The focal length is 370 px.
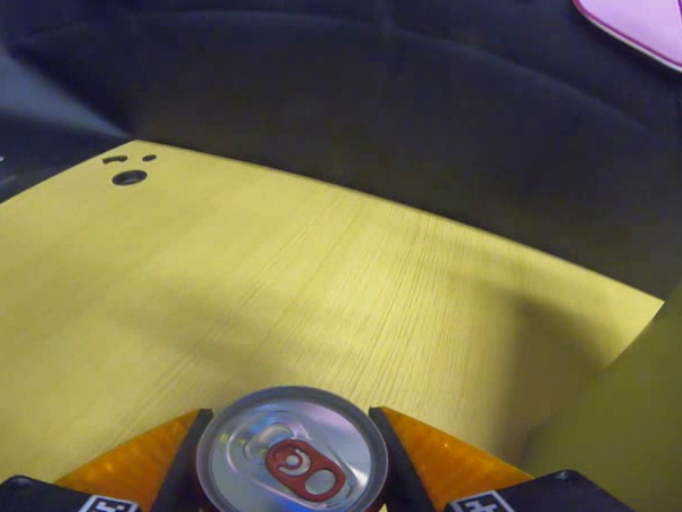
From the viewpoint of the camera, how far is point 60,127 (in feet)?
1.534

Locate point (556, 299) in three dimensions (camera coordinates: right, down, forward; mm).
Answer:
(249, 53, 363)

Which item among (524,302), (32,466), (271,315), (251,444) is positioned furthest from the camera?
(524,302)

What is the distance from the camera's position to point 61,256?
0.998 feet

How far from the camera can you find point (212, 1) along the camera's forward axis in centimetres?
28.5

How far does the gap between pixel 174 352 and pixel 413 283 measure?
0.745 ft

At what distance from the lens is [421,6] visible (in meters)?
0.248

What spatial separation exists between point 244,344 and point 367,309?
110mm

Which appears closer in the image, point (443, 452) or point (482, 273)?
point (443, 452)

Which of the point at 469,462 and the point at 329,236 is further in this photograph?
the point at 329,236

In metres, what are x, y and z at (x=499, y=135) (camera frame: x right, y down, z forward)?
(0.166, -0.137, 0.330)

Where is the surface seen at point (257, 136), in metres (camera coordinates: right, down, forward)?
(-0.107, -0.181, 0.454)

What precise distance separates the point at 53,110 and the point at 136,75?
0.207m

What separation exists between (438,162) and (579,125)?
0.560 ft

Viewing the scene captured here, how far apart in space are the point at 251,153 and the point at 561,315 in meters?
0.460

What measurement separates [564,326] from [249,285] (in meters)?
0.326

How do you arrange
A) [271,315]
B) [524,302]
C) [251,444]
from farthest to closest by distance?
[524,302], [271,315], [251,444]

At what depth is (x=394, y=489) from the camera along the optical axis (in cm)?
8.2

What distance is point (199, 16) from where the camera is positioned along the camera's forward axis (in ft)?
1.000

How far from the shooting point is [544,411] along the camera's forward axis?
0.798ft

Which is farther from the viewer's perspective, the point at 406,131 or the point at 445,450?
the point at 406,131

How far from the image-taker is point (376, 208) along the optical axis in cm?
45.7

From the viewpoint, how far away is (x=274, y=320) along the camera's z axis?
287 mm
